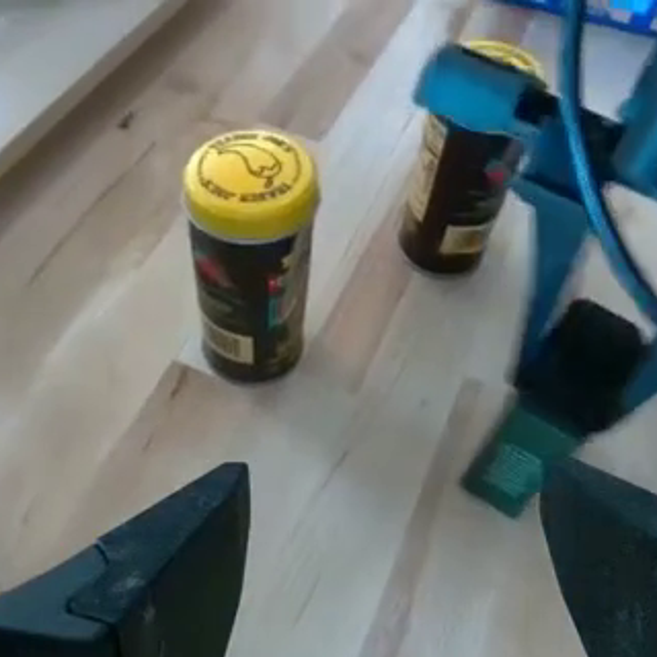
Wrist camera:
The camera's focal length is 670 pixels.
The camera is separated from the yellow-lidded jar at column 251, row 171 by 0.234 metres.
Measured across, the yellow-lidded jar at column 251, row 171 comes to 0.044 metres.
